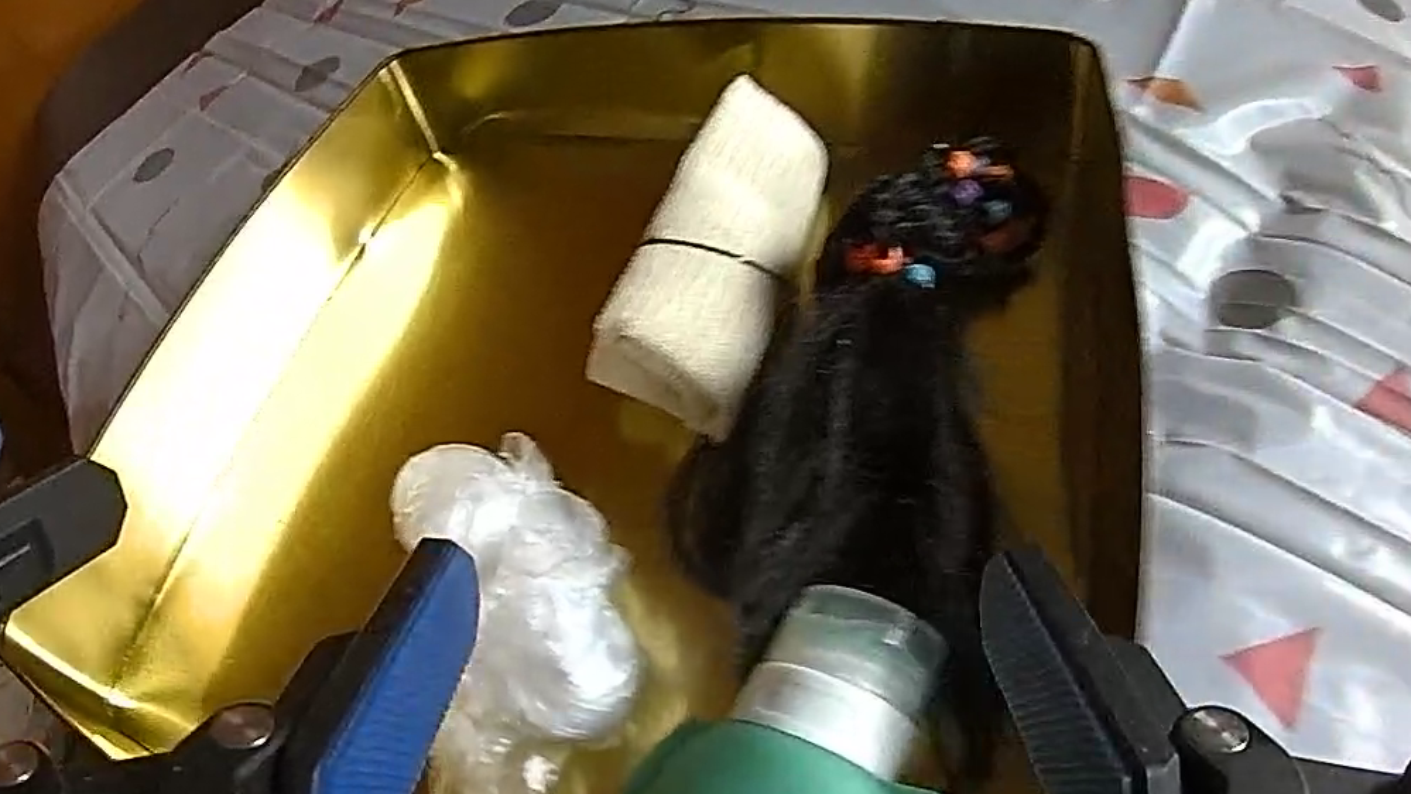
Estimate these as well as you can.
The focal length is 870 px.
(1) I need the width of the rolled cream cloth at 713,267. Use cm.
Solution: ~4.1 cm
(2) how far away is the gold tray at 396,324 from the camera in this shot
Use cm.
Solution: ~29.1 cm
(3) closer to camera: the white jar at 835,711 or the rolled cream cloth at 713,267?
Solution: the white jar
